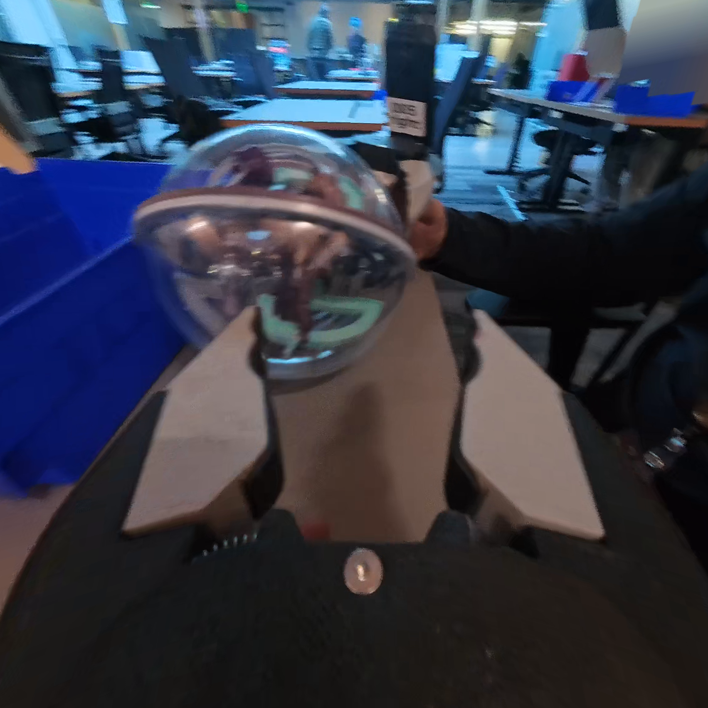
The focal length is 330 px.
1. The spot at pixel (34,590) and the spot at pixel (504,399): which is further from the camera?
spot at pixel (504,399)
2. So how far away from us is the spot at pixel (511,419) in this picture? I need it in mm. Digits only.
79
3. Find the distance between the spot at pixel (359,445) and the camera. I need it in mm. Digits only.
213
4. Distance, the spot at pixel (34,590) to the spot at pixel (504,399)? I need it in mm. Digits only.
95
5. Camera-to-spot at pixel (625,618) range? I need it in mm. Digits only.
49
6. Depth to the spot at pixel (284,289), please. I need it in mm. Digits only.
151
